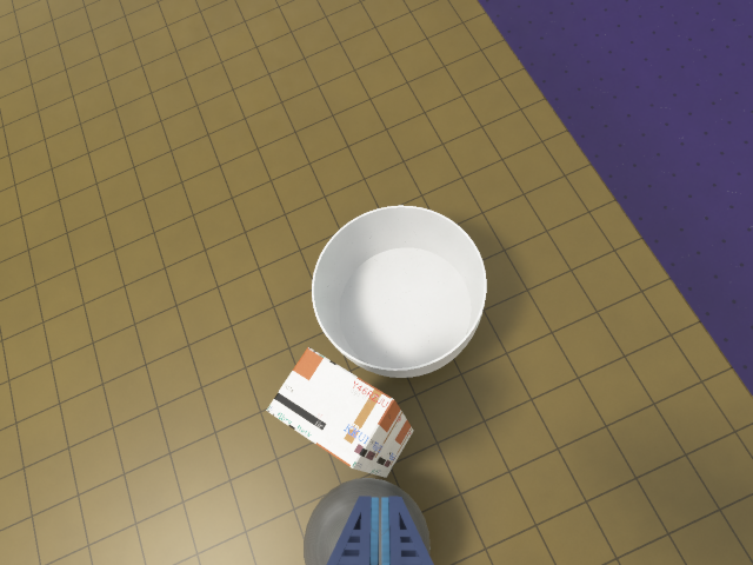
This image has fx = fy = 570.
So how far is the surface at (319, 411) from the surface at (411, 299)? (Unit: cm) 14.7
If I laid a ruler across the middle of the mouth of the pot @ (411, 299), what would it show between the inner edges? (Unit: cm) 9.9
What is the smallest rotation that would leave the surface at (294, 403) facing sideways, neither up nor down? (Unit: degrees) 90
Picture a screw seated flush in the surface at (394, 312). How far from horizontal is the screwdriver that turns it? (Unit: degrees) 90
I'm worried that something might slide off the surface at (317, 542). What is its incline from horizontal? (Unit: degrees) 42
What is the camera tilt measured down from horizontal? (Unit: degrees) 68
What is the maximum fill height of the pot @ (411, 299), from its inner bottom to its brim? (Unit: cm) 4.6
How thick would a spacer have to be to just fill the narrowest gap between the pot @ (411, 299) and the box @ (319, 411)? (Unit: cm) 1.2
